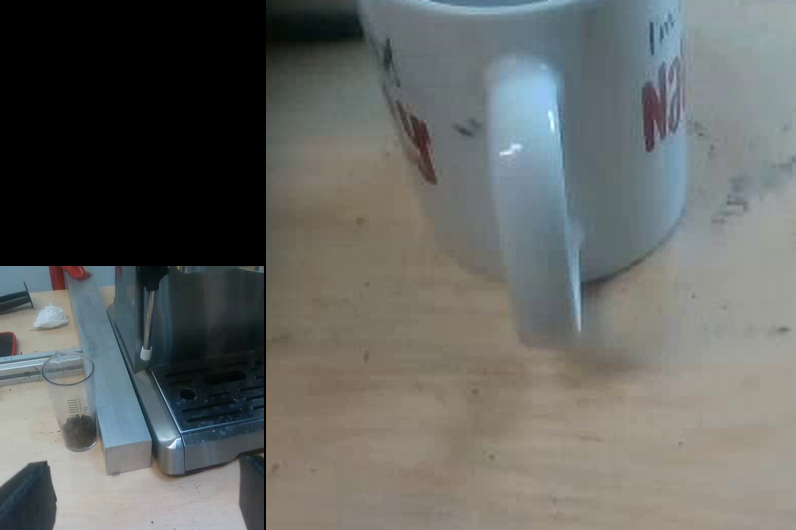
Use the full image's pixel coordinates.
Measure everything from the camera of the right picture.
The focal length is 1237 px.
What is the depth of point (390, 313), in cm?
35.2
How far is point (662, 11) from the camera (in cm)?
30.6
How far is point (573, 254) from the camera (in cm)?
30.9
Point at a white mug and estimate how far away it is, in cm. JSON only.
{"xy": [533, 88], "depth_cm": 28.3}
